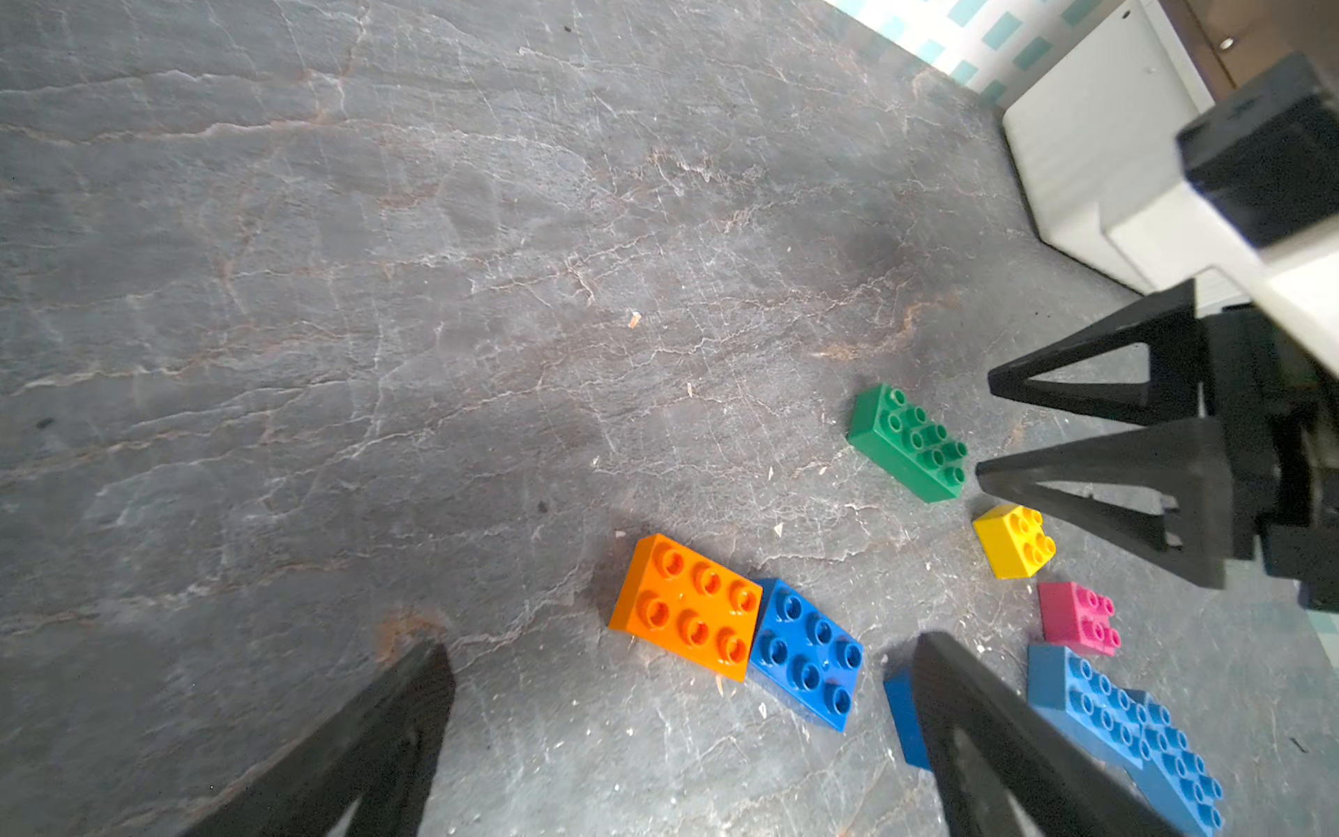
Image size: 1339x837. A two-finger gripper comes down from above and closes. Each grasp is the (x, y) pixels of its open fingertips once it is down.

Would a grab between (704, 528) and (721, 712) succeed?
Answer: Yes

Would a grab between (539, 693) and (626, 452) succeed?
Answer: No

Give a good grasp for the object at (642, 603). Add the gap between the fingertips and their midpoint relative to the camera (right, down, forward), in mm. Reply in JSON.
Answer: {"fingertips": [[716, 715], [757, 546]], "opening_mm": 61, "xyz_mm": [25, 80, 184]}

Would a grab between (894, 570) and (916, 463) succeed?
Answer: No

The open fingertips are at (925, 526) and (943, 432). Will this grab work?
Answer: Yes

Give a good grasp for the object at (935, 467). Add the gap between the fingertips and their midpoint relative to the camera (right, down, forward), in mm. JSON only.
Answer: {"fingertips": [[893, 380], [926, 538]], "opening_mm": 85, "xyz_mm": [131, 25, 262]}

